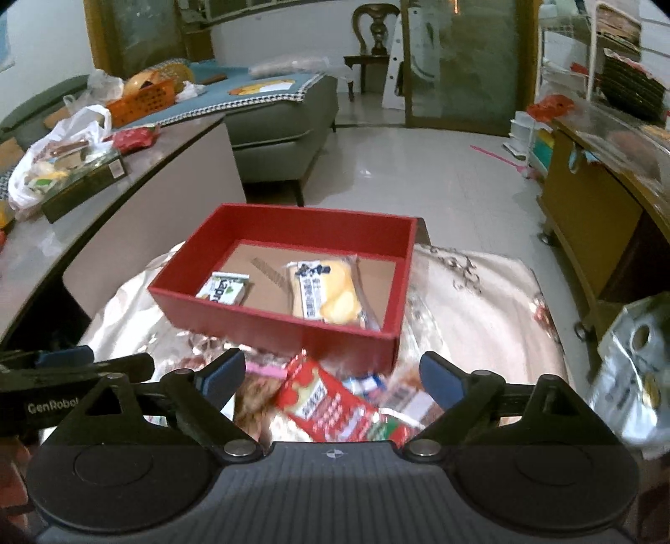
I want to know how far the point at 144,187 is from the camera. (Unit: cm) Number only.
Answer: 47.4
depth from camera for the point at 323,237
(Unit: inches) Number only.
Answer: 17.2
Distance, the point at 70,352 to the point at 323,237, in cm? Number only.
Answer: 34.6
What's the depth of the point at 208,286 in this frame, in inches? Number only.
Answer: 15.3
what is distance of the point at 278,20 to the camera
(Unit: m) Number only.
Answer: 2.216
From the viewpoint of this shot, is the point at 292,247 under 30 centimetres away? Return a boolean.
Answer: false
